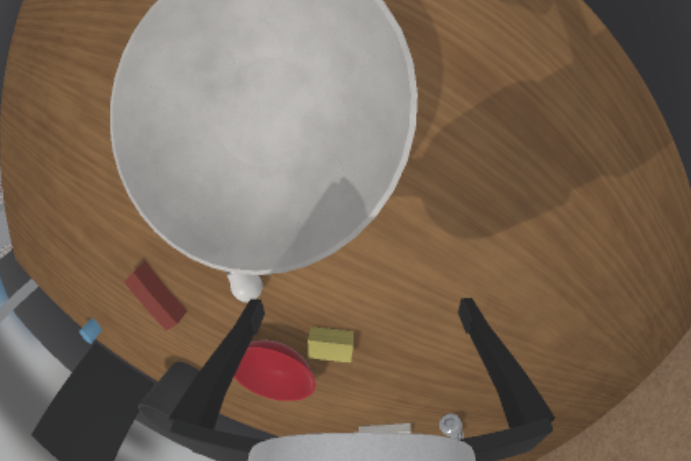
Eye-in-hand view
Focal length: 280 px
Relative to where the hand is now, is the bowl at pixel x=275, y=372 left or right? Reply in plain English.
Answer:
For the bowl at pixel x=275, y=372, it's left.
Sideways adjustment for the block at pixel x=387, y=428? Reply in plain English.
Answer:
0.040m right, more or less.
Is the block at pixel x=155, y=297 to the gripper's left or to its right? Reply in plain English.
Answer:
My answer: left.
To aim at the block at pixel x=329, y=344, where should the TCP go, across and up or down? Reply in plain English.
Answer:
0.028m left and 0.094m down, then it's aligned.
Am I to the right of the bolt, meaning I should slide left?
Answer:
no
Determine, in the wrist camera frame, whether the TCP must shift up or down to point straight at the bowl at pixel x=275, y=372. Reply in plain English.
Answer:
Needs to go down.
